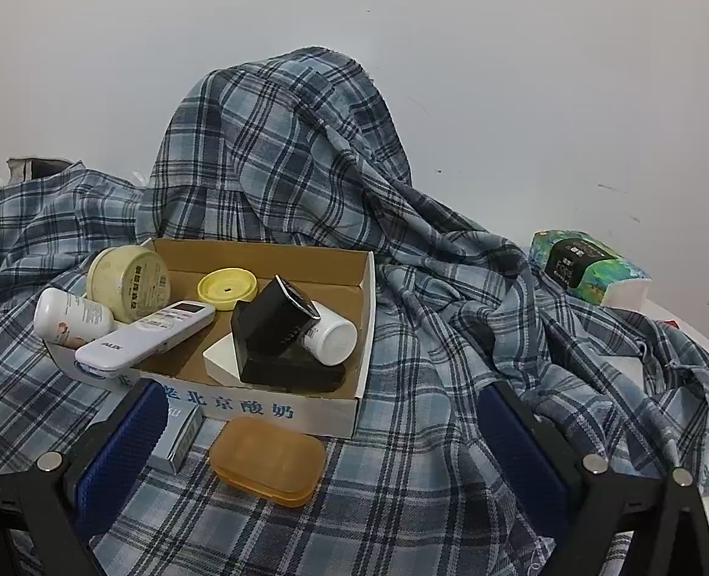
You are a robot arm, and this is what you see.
Tell me which of the spot at pixel (x=63, y=354) and the spot at pixel (x=303, y=534) is more distant from the lens.
Answer: spot at pixel (x=63, y=354)
depth from camera for the spot at pixel (x=252, y=545)
I need it in inches. Number only.
Answer: 6.0
Say which is nearer to the lens: the spot at pixel (x=124, y=342) or the spot at pixel (x=268, y=77).
Answer: spot at pixel (x=124, y=342)
